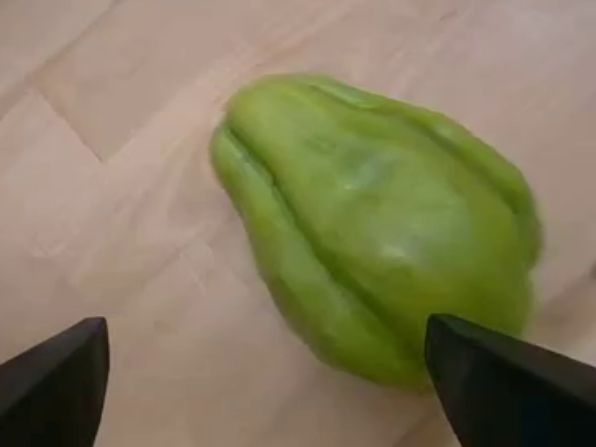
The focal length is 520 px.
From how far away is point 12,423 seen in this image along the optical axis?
0.06 meters

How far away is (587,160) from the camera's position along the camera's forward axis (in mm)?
182

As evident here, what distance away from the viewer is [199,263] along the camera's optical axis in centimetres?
18.0

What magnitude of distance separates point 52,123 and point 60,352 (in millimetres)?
138

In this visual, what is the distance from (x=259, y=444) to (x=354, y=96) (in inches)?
4.55

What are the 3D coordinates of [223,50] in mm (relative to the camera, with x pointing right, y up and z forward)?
(-28, 63, 193)

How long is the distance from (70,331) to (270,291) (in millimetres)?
85

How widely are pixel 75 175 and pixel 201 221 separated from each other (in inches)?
2.05

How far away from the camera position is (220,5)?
196 millimetres

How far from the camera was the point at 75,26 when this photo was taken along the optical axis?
19.7 cm

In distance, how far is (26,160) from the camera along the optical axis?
189mm

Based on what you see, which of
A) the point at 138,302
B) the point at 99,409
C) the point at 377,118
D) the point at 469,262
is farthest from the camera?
the point at 138,302

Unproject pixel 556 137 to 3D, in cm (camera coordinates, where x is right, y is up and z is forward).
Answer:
(8.2, 2.7, 18.4)

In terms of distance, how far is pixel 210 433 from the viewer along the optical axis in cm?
17.0

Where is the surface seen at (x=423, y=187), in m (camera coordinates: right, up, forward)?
(0.032, 0.009, 0.144)

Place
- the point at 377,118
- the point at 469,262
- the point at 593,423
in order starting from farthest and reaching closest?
the point at 377,118, the point at 469,262, the point at 593,423

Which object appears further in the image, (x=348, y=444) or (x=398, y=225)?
(x=348, y=444)

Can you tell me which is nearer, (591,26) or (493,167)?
(493,167)

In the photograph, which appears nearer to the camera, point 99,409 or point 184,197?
point 99,409

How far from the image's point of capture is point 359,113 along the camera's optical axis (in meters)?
0.16

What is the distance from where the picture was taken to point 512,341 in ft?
0.31

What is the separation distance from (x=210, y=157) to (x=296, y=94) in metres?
0.04

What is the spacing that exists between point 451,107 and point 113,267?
12.8 cm
